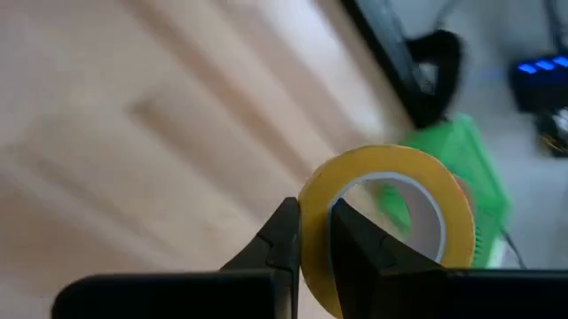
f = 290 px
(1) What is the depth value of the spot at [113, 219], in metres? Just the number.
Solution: 0.157
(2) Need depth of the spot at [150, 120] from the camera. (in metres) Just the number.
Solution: 0.166
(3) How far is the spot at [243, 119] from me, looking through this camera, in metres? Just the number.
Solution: 0.202
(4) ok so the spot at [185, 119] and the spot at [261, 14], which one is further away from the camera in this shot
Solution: spot at [261, 14]
